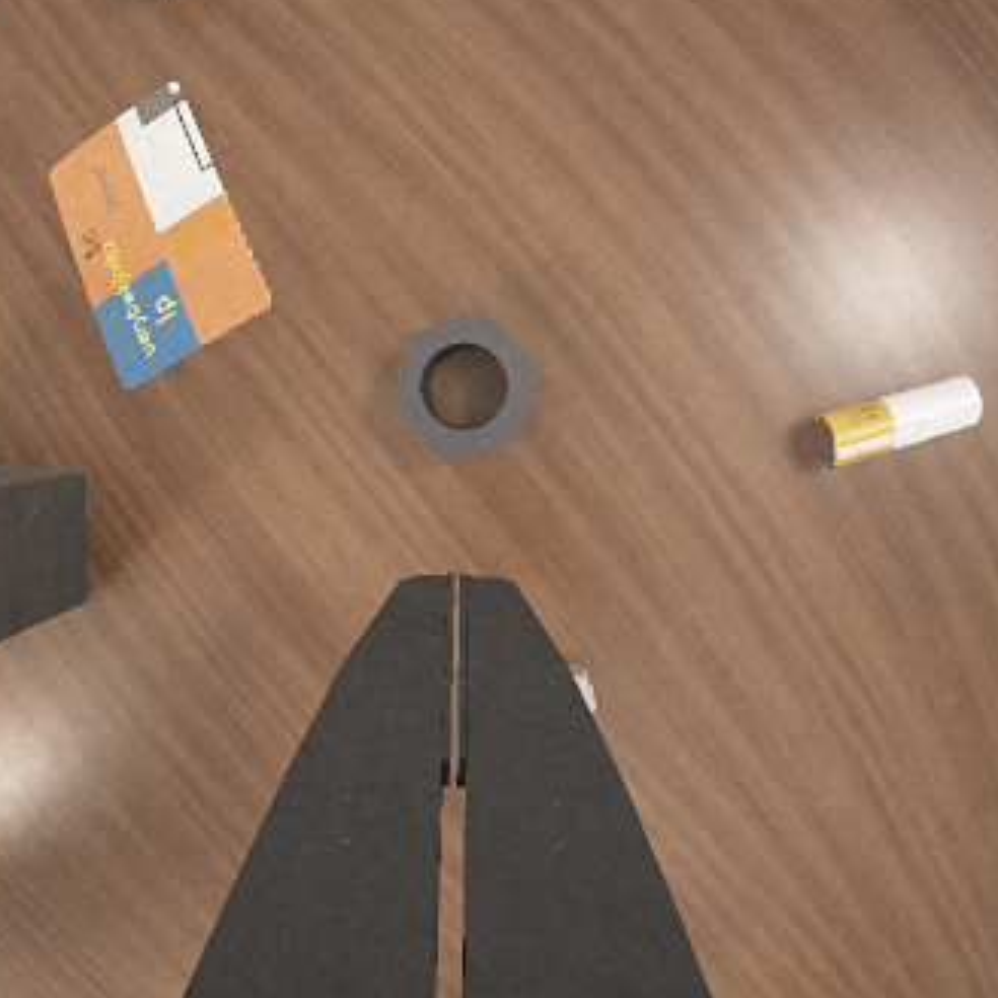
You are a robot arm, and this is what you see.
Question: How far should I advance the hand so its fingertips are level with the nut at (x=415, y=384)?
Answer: around 8.2 cm

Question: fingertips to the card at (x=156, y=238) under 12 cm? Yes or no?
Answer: no

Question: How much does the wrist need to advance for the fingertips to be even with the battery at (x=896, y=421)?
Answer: around 7.1 cm

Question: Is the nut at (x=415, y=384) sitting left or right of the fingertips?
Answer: left

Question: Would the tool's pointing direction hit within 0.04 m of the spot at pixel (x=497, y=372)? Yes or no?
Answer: yes

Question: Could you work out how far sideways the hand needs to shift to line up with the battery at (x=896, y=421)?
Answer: 11.3 cm right

